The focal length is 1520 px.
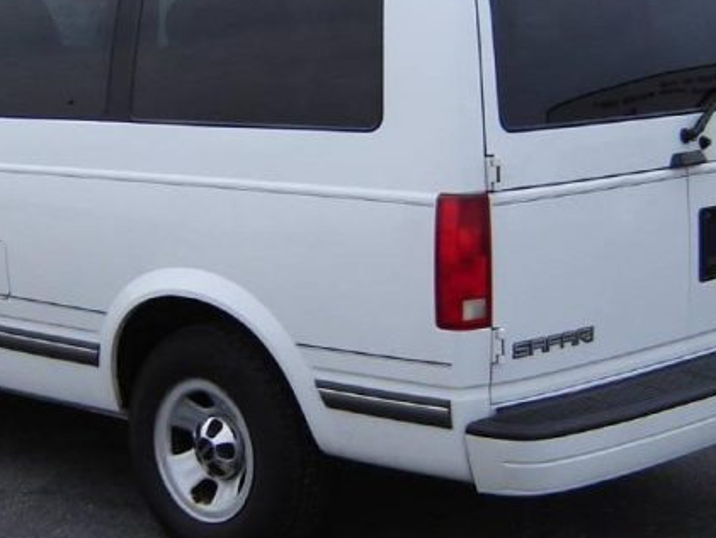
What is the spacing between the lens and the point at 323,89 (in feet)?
14.6

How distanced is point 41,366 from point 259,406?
42.8 inches

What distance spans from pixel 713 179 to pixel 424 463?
1342 mm

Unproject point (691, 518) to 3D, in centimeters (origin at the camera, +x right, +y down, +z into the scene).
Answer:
(113, 84, 526)

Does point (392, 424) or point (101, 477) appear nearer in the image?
point (392, 424)

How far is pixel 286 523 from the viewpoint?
4626mm

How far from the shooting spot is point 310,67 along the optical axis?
14.7 ft

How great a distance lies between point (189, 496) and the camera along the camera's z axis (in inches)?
192

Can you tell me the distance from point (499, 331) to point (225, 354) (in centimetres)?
92

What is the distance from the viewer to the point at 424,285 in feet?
13.6

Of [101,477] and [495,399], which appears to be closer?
[495,399]

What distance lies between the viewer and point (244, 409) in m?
4.60

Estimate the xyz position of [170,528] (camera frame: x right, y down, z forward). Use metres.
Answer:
(-0.61, 0.84, 4.92)

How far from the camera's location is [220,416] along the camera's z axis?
4780 mm

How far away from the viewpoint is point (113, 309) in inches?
193

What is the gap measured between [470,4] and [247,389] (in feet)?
4.32

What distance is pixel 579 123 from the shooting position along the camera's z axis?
4.39m

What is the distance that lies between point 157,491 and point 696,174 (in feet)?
6.51

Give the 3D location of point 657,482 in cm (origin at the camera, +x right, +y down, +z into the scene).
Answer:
(109, 78, 566)

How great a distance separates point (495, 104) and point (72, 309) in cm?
172

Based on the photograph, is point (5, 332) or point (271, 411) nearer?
point (271, 411)
